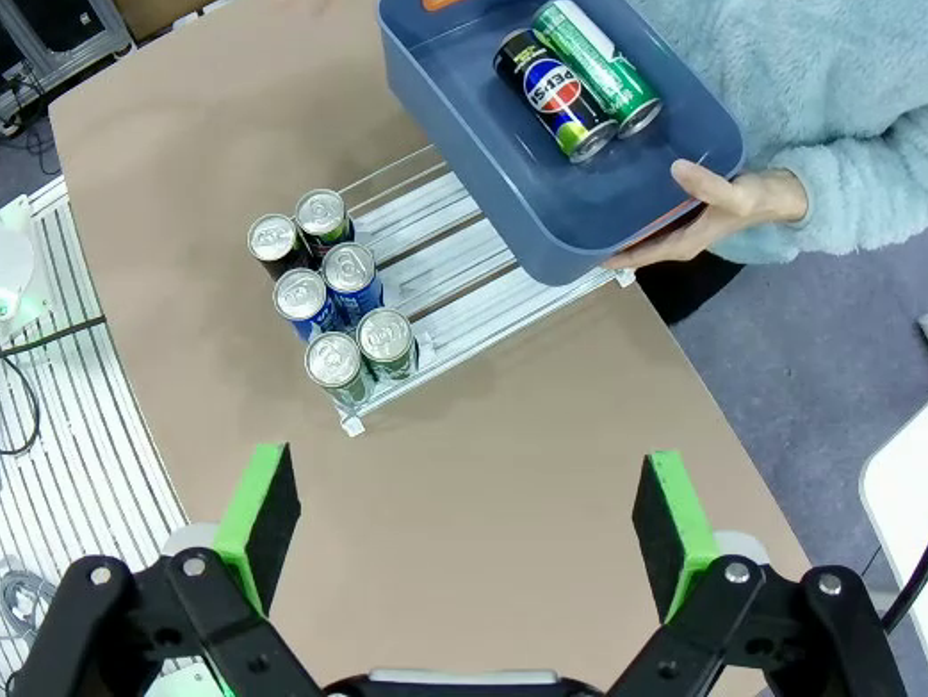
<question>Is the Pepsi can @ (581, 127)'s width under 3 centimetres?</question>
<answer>no</answer>
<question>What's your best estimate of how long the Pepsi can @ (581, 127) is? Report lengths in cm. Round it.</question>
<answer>Looks like 12 centimetres.</answer>
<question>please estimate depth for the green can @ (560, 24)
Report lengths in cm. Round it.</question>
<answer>It's about 51 centimetres away.</answer>
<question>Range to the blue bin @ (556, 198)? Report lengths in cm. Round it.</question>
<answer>Depth: 52 centimetres.</answer>
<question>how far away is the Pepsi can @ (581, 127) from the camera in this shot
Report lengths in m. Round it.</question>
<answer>It's 0.49 metres away.</answer>
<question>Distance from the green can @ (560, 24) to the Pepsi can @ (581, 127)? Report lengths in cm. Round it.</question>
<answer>I get 10 centimetres.</answer>
